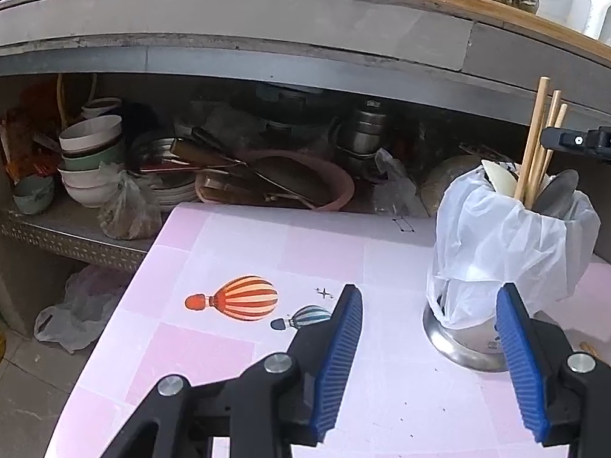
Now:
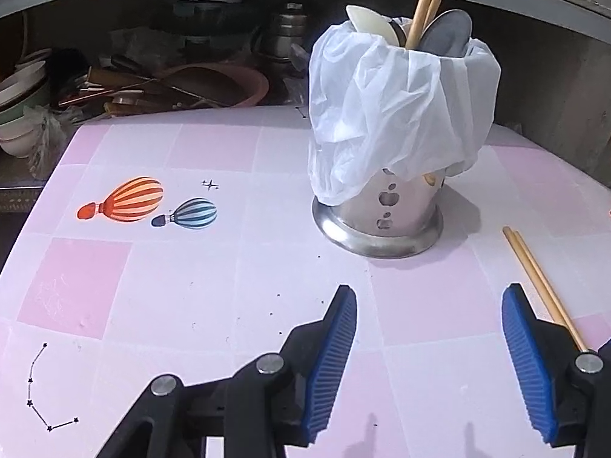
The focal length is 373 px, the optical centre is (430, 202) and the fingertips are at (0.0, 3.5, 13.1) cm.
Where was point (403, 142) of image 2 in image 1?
[531, 289]
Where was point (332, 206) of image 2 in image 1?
[451, 328]
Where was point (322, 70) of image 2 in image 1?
[460, 219]
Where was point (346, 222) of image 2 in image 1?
[458, 339]
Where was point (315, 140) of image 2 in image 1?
[440, 272]
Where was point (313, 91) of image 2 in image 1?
[447, 232]
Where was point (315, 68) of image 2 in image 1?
[451, 214]
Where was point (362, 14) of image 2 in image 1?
[496, 171]
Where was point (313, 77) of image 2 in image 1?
[449, 220]
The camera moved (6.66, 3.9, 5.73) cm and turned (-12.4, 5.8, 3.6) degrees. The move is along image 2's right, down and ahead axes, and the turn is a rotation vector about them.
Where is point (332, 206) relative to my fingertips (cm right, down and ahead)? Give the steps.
In image 1: (451, 328)
Lens distortion: small
Corrected for the turn = (451, 328) rotated by (12.4, -5.8, -3.6) degrees = (418, 243)
Shift in x = 418 - 332 = 86 px
Pixels from centre = 418 - 430 = -12 px
Depth = (focal length * move right - pixels from centre * move ahead) / shift = (373 * 6.66 - (-12) * 5.73) / 86 = (2484.18 - (-68.76)) / 86 = 2552.94 / 86 = 29.7 cm
Right of the camera ~ -8.0 cm
Down from the camera ~ 0.3 cm
From the fingertips = (right, down, depth) - fingertips = (-8.0, 0.3, 29.7) - (0.0, 3.5, 13.1) = (-8.0, -3.2, 16.6) cm
Between the fingers? no
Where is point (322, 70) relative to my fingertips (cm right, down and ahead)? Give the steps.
In image 1: (460, 219)
Lens distortion: too large to triangulate
Depth ~ 23.6 cm
Right of the camera ~ -7.4 cm
Down from the camera ~ -9.0 cm
From the fingertips = (right, down, depth) - fingertips = (-7.4, -9.0, 23.6) - (0.0, 3.5, 13.1) = (-7.4, -12.5, 10.5) cm
Between the fingers? no
